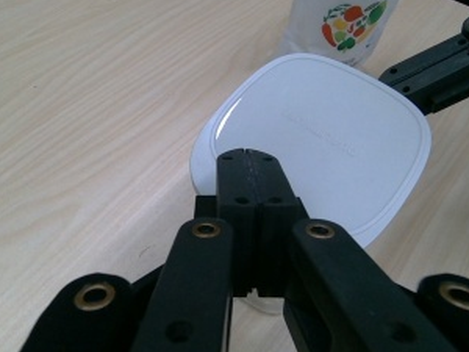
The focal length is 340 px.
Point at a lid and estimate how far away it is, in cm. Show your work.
Position in the image: (327, 136)
Opposite edges: (216, 111), (419, 175)
Apparent size = √((419 - 216)² + (175 - 111)²) = 213 px
Actual size ≈ 7.5 cm
Depth = focal length × actual size / apparent size = 340 × 7.5 / 213 = 12.0 cm
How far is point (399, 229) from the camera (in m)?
0.244
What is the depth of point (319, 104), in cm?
12.9
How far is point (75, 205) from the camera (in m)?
0.235
